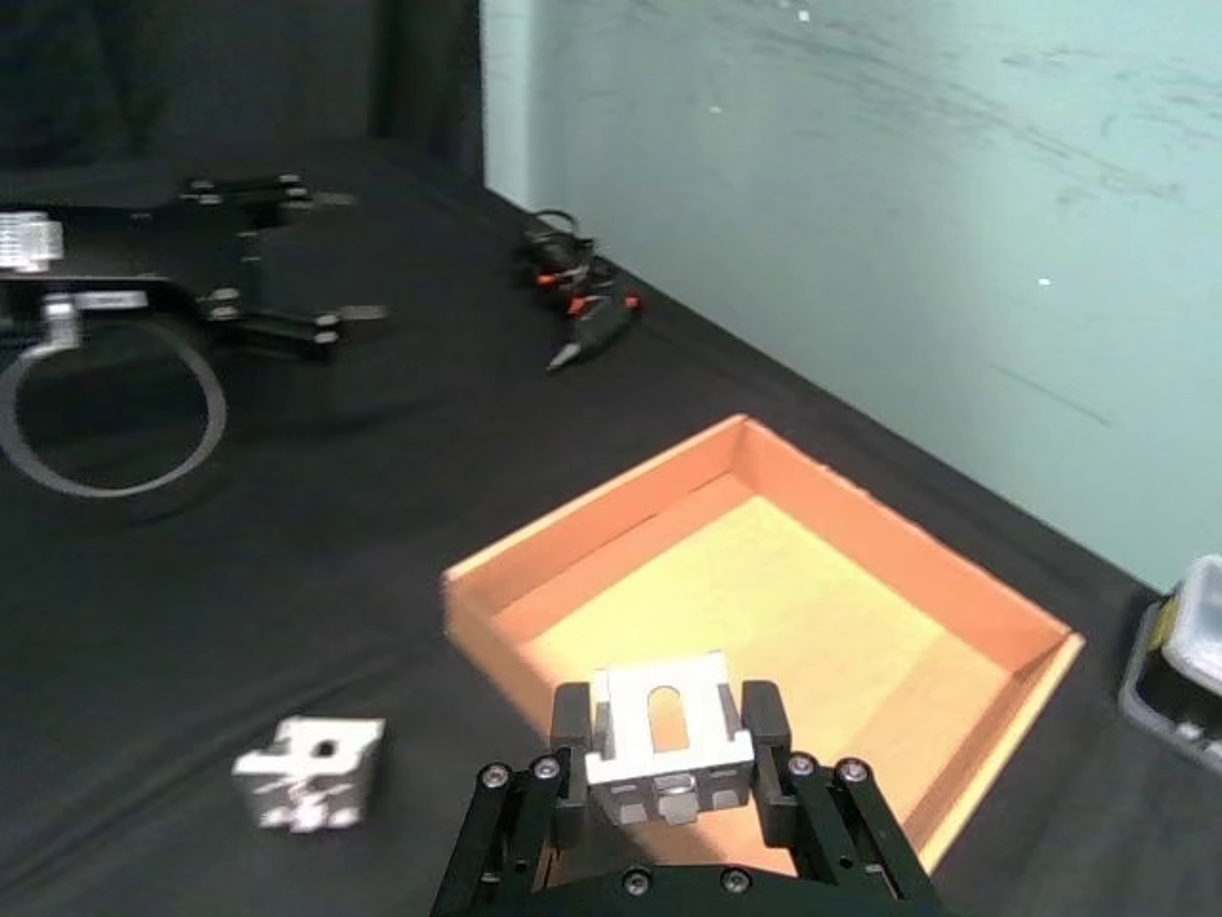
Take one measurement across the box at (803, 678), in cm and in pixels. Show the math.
Physical size ≈ 20.2 cm
Endpoints: (553, 512), (980, 797)
Size in pixels = √((980 − 553)² + (797 − 512)²) = 513 px
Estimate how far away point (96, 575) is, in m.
0.33
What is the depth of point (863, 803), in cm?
13.1
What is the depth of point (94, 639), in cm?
30.9
